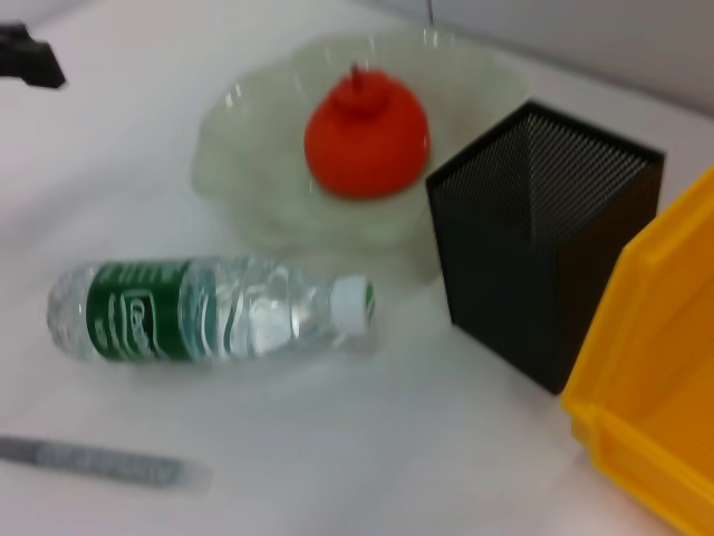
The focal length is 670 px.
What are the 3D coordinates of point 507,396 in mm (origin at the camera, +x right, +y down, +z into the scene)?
(72, 64, 342)

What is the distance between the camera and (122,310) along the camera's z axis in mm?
361

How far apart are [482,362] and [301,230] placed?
0.156 m

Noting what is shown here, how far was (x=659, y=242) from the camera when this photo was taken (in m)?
0.239

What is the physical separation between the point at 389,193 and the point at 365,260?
0.165 feet

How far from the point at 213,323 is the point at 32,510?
0.133 m

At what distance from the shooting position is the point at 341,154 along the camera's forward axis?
424mm

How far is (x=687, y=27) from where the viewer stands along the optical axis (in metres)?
0.424

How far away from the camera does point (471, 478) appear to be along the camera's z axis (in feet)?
1.043

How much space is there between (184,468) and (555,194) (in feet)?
0.774

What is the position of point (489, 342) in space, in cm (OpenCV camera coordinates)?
(6.6, 3.8, 35.7)

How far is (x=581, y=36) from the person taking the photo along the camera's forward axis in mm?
488

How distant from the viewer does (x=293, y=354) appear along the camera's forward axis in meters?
0.386

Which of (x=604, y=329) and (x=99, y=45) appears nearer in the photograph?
(x=604, y=329)

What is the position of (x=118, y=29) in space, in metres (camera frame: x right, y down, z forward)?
(-0.259, -0.253, 0.719)

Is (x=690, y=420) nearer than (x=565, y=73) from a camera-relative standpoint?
Yes

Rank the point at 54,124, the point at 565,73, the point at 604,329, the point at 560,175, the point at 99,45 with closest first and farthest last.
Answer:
the point at 604,329, the point at 560,175, the point at 565,73, the point at 54,124, the point at 99,45

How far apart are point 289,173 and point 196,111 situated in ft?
0.488

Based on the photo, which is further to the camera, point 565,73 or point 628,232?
point 565,73

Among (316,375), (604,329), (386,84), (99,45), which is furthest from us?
(99,45)

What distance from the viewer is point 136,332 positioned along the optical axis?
36.1 centimetres

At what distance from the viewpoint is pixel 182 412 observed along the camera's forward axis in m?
0.375

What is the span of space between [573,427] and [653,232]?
0.294 feet
